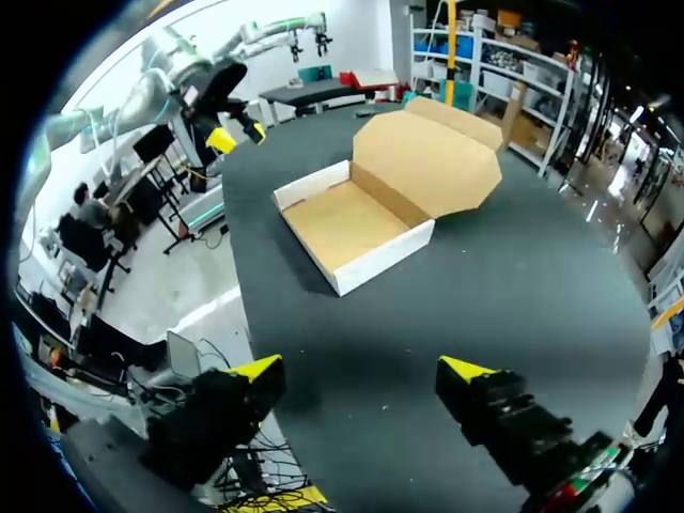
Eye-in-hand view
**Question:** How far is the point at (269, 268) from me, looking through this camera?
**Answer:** 29.0 cm

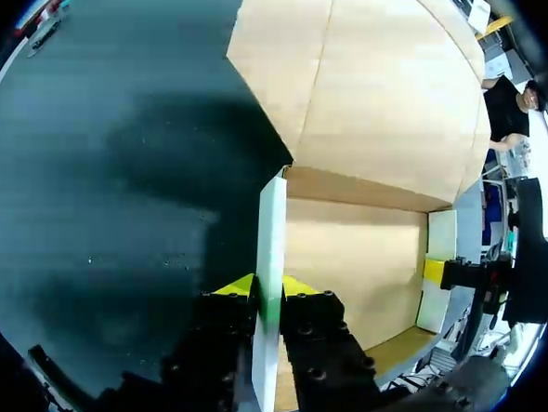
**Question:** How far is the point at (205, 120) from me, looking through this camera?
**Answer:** 10.9 cm

